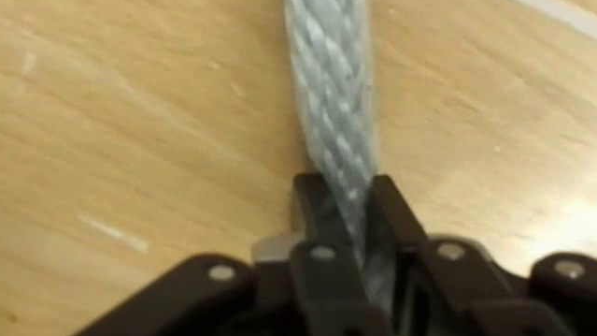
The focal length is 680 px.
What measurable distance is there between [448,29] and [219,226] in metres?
0.069

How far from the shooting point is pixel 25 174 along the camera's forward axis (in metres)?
0.152

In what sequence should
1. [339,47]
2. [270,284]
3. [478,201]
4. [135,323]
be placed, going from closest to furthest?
[135,323] < [270,284] < [339,47] < [478,201]

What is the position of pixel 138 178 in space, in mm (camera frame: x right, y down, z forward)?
(-37, 2, 156)

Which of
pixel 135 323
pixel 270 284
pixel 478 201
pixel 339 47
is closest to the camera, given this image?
pixel 135 323

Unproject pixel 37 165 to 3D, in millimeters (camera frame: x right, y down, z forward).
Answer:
(-60, -1, 152)

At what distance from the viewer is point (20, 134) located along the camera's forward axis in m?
0.150

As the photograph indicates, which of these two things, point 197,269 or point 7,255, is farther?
point 7,255

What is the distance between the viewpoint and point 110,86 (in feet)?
0.489

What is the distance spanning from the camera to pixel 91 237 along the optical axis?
0.159 meters

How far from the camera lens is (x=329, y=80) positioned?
0.498 feet

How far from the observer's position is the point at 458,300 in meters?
0.117

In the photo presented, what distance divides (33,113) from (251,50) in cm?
5.1

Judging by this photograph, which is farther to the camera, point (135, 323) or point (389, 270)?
point (389, 270)

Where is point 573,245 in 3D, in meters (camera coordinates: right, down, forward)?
(0.068, 0.020, 0.177)

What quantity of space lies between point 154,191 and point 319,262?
0.050 meters

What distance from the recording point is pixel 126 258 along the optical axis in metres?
0.161

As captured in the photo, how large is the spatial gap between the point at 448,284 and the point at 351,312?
0.026 m

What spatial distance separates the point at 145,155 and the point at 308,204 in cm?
3.9

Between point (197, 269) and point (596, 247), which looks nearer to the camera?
point (197, 269)

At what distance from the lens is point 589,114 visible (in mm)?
167

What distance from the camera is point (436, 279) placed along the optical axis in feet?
0.407
